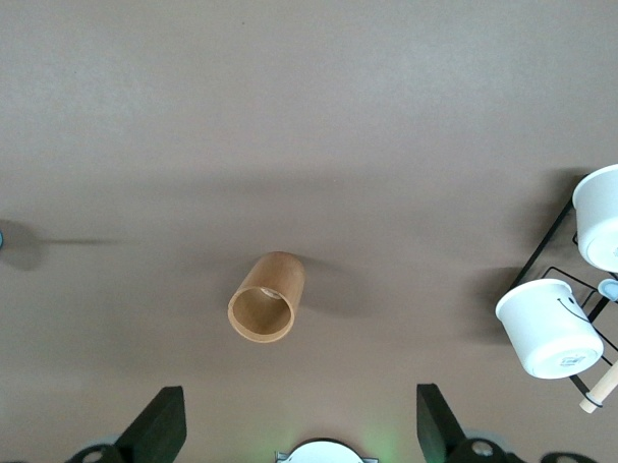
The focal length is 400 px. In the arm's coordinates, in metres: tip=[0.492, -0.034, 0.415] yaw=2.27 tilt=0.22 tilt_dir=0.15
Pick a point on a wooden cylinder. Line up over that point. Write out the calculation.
Wooden cylinder: at (603, 392)
Spot straight below the gripper: (350, 200)
Offset right in the picture ≈ 0.288 m
Offset up in the picture ≈ -0.181 m
Picture right, in the arm's axes = (cos(yaw), sin(yaw)) = (cos(2.27), sin(2.27)) = (-0.644, 0.765)
Picture up, in the arm's axes = (-sin(yaw), cos(yaw)) = (-0.765, -0.644)
Move = offset right * picture right + offset up * picture up = 0.288 * (-0.644, 0.765) + (-0.181) * (-0.765, -0.644) = (-0.047, 0.337) m
Goal = tip + move = (0.492, -0.034) + (-0.047, 0.337) = (0.445, 0.303) m
Distance to move = sqrt((-0.047)^2 + 0.337^2) = 0.340 m
Lined up before the move (within 0.02 m)? 0.340 >= 0.02, so no
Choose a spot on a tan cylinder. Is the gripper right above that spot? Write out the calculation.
Tan cylinder: at (263, 305)
Spot straight below the gripper: (350, 200)
Offset right in the picture ≈ -0.121 m
Offset up in the picture ≈ -0.141 m
Picture right, in the arm's axes = (cos(yaw), sin(yaw)) = (cos(2.27), sin(2.27)) = (-0.644, 0.765)
Picture up, in the arm's axes = (-sin(yaw), cos(yaw)) = (-0.765, -0.644)
Move = offset right * picture right + offset up * picture up = -0.121 * (-0.644, 0.765) + (-0.141) * (-0.765, -0.644) = (0.186, -0.002) m
Goal = tip + move = (0.492, -0.034) + (0.186, -0.002) = (0.678, -0.036) m
Distance to move = sqrt(0.186^2 + (-0.002)^2) = 0.186 m
Lined up (within 0.02 m)? 0.186 >= 0.02, so no
